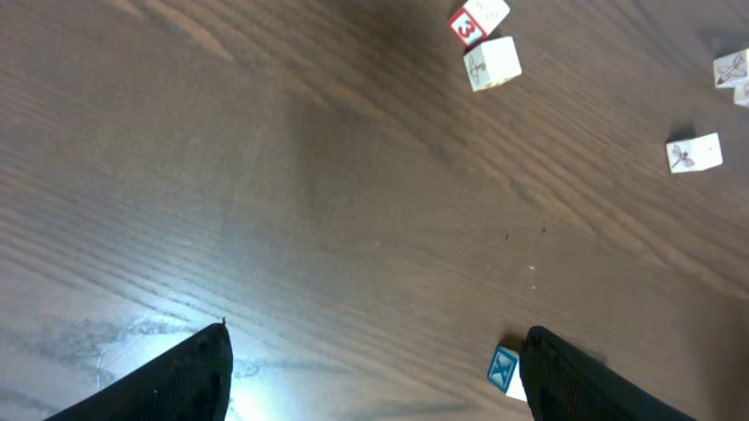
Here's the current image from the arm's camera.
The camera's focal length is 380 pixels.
**Determine the left-right offset of the pale block at [695, 156] from the fingertips.**
right by 11.7 inches

**Would a 7.5 inches advance of the TCP along its approach vector fall short of the pale block at [695, 156]? Return a boolean.**
true

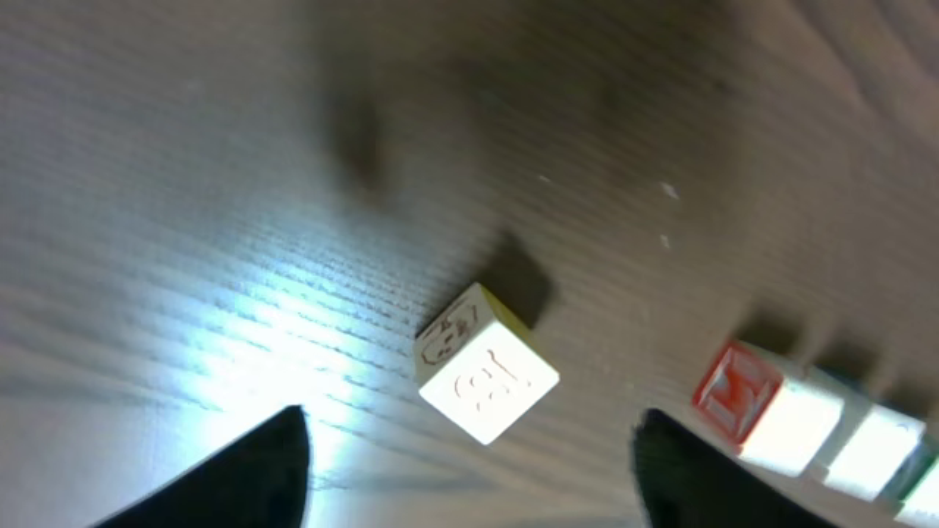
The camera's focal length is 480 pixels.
**Determine the left-right offset of the block at [487, 376] from the fingertips.**
right by 0.2 inches

**Would a 0.9 inches advance of the TCP along its approach vector fall short of the block at [487, 376]? Return a boolean.**
true

